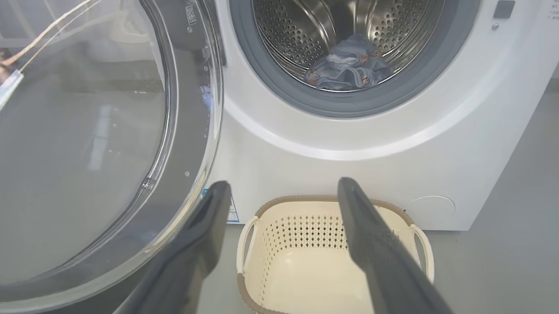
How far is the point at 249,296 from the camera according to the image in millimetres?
382

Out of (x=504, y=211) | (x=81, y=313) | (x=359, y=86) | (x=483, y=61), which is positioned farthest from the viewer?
(x=504, y=211)

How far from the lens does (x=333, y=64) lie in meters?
0.480

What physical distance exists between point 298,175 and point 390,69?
0.756 ft

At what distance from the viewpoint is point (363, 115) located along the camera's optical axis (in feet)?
1.376

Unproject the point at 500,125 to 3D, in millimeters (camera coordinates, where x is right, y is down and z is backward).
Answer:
(321, -44, -382)

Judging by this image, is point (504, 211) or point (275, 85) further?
point (504, 211)

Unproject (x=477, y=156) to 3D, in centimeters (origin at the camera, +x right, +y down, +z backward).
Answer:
(31.1, 0.0, -41.9)

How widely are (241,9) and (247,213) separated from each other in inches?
14.80

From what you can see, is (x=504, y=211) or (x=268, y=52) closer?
(x=268, y=52)

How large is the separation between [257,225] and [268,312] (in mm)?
143

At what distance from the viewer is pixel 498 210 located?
0.586 meters

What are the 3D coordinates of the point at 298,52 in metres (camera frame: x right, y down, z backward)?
(0.043, -0.229, -0.593)

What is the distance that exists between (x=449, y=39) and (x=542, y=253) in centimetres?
46.7

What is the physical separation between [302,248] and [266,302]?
117 millimetres

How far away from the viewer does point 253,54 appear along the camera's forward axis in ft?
1.237

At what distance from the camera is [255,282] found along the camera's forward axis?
45.6cm

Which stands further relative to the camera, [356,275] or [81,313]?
[356,275]

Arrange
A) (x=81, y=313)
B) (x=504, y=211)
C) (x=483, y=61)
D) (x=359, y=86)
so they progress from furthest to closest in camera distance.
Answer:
(x=504, y=211)
(x=359, y=86)
(x=483, y=61)
(x=81, y=313)

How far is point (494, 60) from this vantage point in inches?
13.39

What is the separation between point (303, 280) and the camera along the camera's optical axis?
0.517 m

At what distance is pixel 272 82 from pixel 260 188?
206mm

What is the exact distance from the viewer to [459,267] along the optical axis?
498 millimetres
